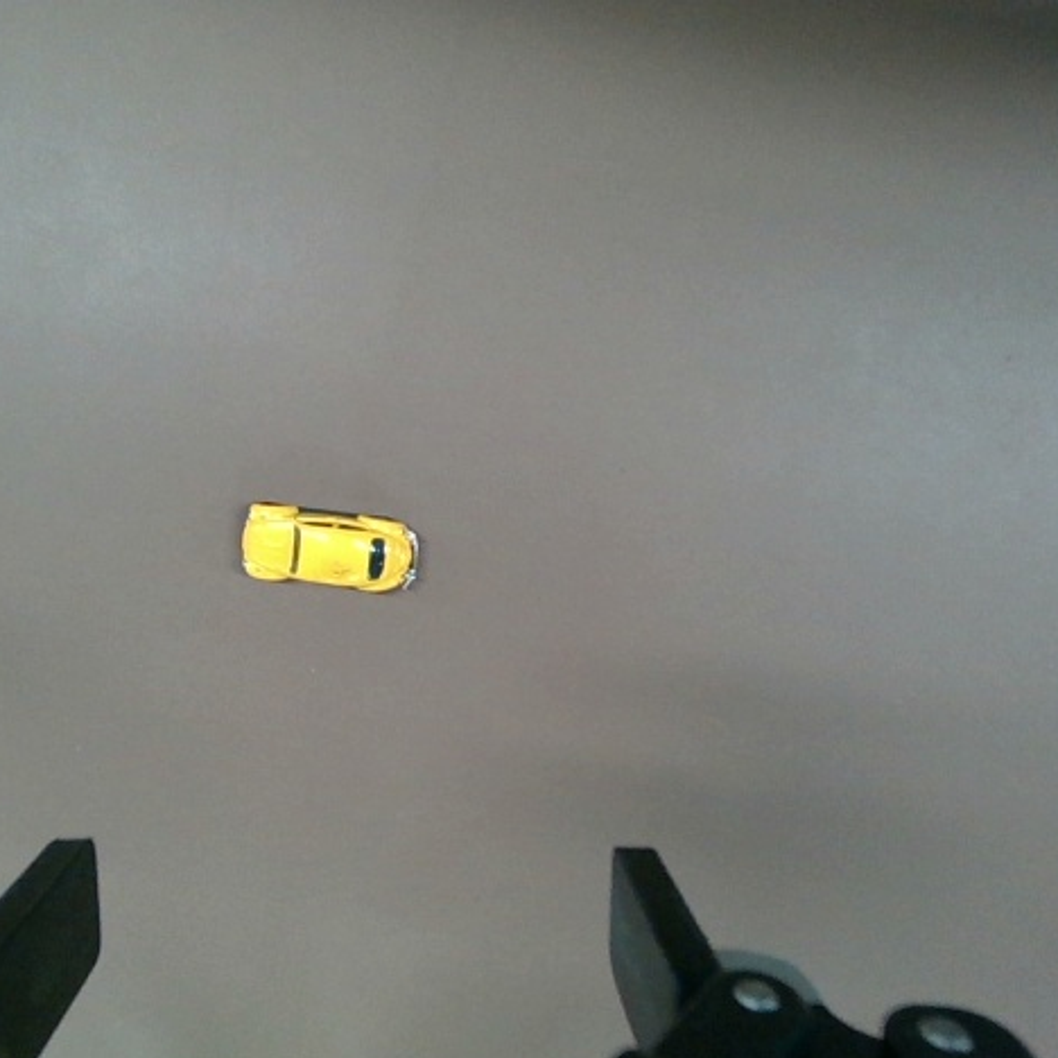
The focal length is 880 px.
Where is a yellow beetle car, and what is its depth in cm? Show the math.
Position in the image: (290, 543)
Opposite edges: (242, 539), (417, 558)
Apparent size = sqrt((417 - 242)^2 + (558 - 539)^2) = 176 px
Real size: about 10.8 cm
Depth = focal length * real size / apparent size = 880 * 10.8 / 176 = 54.0 cm
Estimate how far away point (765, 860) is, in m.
0.58
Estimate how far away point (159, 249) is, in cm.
54.0
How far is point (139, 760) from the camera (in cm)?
59.2
